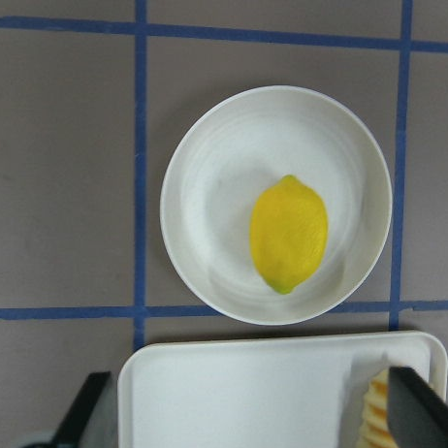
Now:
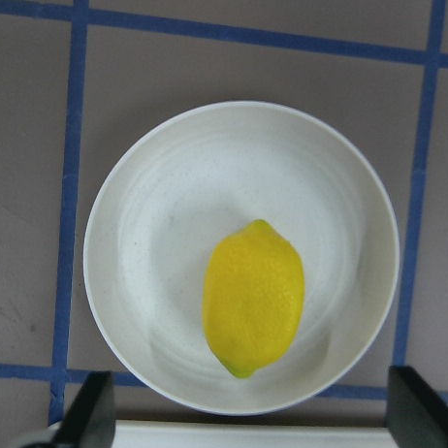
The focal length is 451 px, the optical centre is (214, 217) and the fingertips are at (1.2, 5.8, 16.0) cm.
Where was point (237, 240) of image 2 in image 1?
[275, 189]
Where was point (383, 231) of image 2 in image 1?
[379, 177]
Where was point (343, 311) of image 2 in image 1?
[352, 243]
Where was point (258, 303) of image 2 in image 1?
[297, 232]
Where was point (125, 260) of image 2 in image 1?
[187, 216]
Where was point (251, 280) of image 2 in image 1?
[290, 215]
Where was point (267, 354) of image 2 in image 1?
[304, 270]
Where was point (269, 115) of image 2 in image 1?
[289, 96]
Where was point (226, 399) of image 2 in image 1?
[271, 315]
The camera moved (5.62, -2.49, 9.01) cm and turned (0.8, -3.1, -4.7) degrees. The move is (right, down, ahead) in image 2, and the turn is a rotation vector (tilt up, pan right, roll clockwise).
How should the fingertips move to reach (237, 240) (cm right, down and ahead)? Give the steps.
Match in image 1: (275, 189)
Lens distortion: small
Corrected for the turn = (275, 189) rotated by (-0.8, 3.1, 4.7) degrees = (302, 201)
Shift in x = 302 - 237 = 65 px
Pixels from centre = 302 - 214 = 88 px
Depth = (focal length * move right - pixels from centre * move ahead) / shift = (451 * 5.62 - 88 * 9.01) / 65 = (2534.62 - 792.88) / 65 = 1741.74 / 65 = 26.8 cm
Right of the camera = (x - centre x) * depth / focal length = (237 - 214) * 26.8 / 451 = 1.4 cm
Down from the camera = (y - centre y) * depth / focal length = (240 - 217) * 26.8 / 451 = 1.4 cm
Offset = (right, down, depth) - fingertips = (1.4, 1.4, 26.8) - (1.2, 5.8, 16.0) = (0.2, -4.4, 10.8) cm
Between the fingers? no
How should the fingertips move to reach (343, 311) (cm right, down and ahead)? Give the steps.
Match in image 1: (352, 243)
Lens distortion: small
Corrected for the turn = (352, 243) rotated by (-0.8, 3.1, 4.7) degrees = (376, 262)
Shift in y = 262 - 311 = -49 px
Pixels from centre = 262 - 217 = 45 px
Depth = (focal length * move down - pixels from centre * move ahead) / shift = (451 * (-2.49) - 45 * 9.01) / (-49) = (-1122.99 - 405.45) / (-49) = -1528.44 / (-49) = 31.2 cm
Right of the camera = (x - centre x) * depth / focal length = (343 - 214) * 31.2 / 451 = 8.9 cm
Down from the camera = (y - centre y) * depth / focal length = (311 - 217) * 31.2 / 451 = 6.5 cm
Offset = (right, down, depth) - fingertips = (8.9, 6.5, 31.2) - (1.2, 5.8, 16.0) = (7.7, 0.7, 15.2) cm
Between the fingers? no
